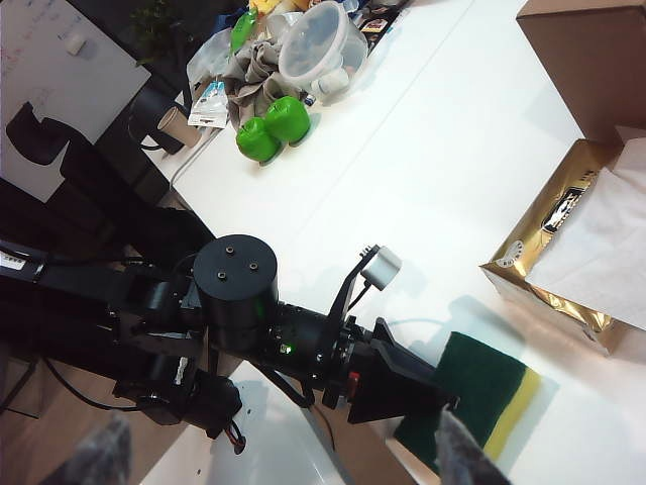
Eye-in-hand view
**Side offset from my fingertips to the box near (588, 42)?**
Right: 16.5 centimetres.

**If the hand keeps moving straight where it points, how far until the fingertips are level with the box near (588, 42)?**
25.0 centimetres.

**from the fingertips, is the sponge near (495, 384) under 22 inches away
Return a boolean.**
True

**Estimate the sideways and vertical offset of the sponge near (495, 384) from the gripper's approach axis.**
Right: 12.8 centimetres; down: 18.7 centimetres.

